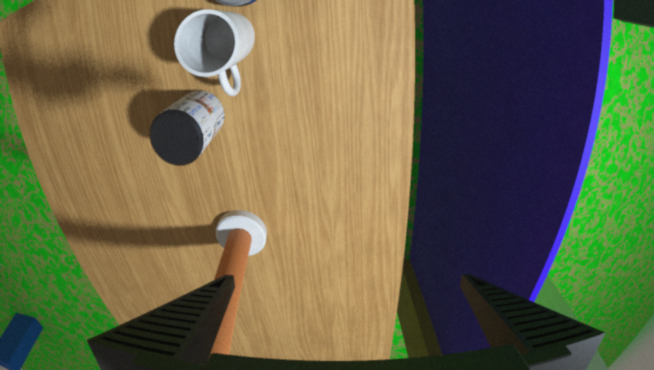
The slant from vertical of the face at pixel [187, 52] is 0°.
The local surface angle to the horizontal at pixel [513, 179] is 90°.
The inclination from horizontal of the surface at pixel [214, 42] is 0°.
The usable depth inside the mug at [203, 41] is 9.8 cm.
